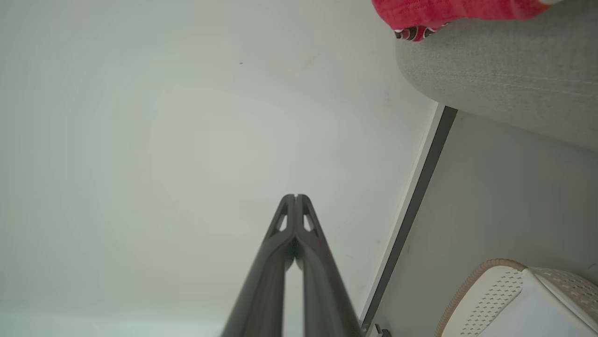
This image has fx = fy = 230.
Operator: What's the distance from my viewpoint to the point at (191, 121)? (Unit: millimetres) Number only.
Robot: 596
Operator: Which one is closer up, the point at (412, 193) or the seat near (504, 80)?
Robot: seat near (504, 80)
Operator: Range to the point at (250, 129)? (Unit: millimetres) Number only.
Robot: 617
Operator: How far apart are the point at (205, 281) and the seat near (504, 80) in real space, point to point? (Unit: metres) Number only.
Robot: 0.986
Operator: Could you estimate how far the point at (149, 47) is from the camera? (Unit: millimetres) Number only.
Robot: 509
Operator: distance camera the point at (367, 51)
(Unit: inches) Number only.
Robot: 21.5
